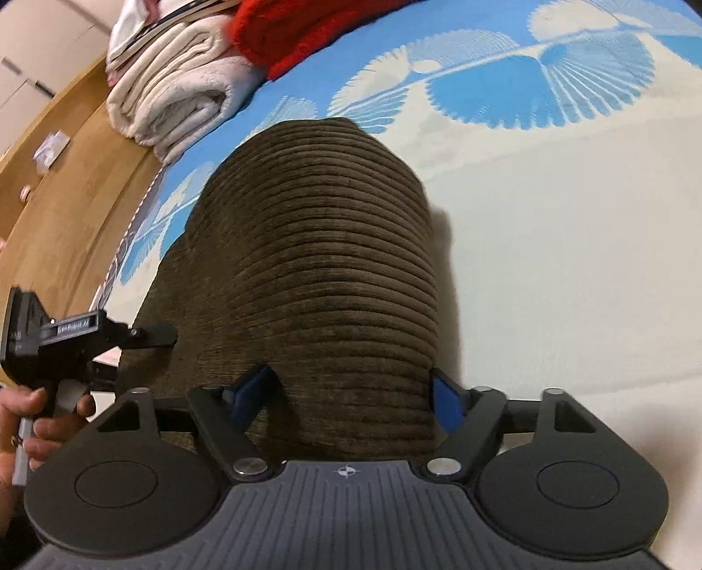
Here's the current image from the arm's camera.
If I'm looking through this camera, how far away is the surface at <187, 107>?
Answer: 795 millimeters.
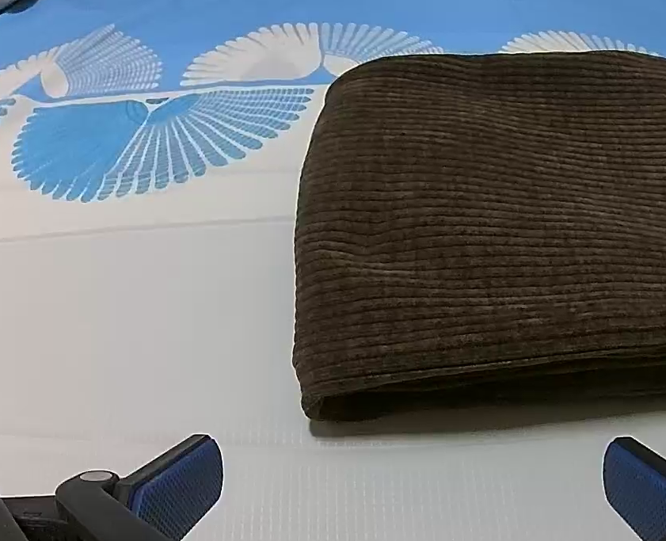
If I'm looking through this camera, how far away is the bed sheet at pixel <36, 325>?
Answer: 325 millimeters.
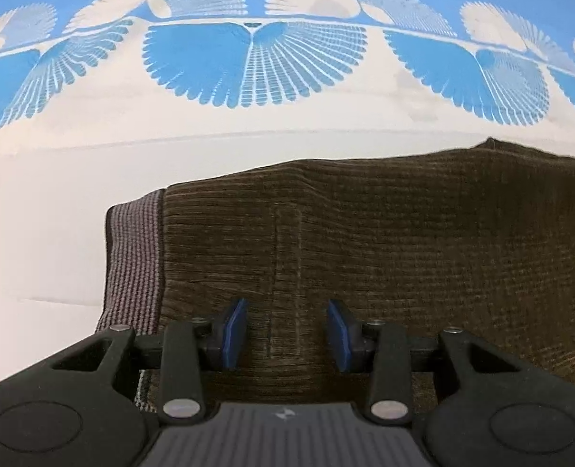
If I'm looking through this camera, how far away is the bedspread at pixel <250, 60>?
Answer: 347 millimeters.
